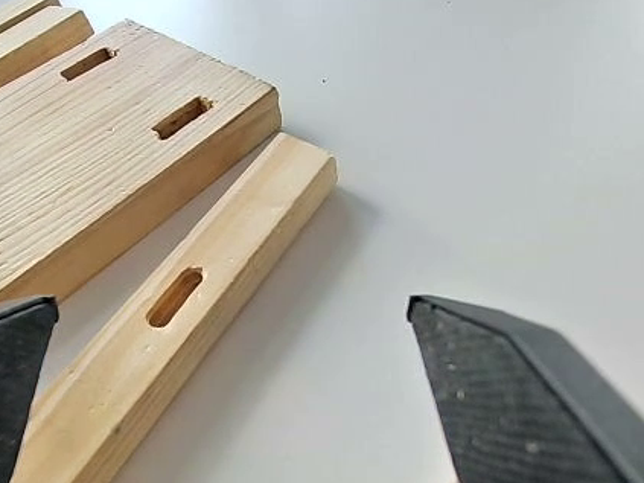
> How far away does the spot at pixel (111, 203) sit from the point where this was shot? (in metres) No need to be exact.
approximately 0.20m
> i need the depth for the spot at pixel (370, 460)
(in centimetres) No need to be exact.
approximately 16cm
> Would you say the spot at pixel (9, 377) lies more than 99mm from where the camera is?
no
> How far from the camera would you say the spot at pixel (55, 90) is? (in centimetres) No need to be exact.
approximately 25cm
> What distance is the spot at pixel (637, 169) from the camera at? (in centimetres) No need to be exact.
approximately 25cm
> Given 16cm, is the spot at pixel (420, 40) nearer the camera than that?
no
